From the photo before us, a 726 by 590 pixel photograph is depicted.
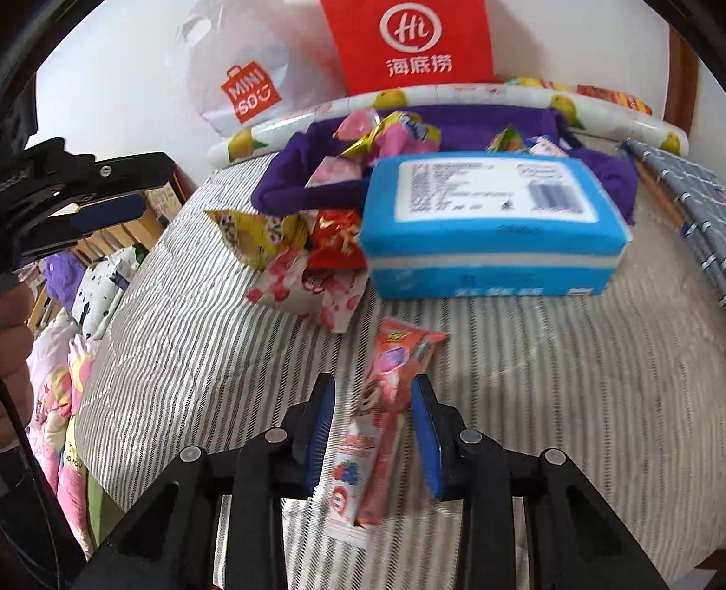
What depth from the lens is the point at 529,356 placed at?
13.8 cm

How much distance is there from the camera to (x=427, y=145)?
23.0 centimetres

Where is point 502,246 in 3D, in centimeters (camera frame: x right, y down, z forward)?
(7.2, -2.5, 13.4)

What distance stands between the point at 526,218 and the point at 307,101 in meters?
0.41

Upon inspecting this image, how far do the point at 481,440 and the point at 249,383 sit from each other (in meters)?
0.15

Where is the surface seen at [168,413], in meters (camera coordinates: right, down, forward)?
(-0.153, 0.090, 0.172)

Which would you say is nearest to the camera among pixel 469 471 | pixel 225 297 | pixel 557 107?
pixel 469 471

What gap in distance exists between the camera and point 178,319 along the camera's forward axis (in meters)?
0.23

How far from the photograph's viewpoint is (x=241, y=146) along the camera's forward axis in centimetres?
40.1

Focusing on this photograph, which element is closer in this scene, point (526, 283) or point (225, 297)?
point (526, 283)

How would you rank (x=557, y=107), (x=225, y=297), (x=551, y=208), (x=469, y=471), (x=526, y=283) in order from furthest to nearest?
1. (x=557, y=107)
2. (x=225, y=297)
3. (x=526, y=283)
4. (x=551, y=208)
5. (x=469, y=471)

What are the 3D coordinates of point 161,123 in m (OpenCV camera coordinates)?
(-0.537, -0.463, 0.519)

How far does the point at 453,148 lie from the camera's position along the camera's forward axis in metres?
0.29

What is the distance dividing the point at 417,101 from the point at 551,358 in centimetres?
35.2

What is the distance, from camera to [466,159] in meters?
0.16

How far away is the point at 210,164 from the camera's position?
43.0 cm

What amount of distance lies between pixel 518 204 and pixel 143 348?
1.093 feet

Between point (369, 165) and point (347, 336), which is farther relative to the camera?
point (369, 165)

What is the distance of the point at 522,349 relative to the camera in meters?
0.14

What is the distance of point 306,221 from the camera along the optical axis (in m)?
0.22

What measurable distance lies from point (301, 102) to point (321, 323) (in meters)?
0.39

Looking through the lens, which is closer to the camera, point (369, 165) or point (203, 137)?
point (369, 165)

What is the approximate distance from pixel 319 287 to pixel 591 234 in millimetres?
164
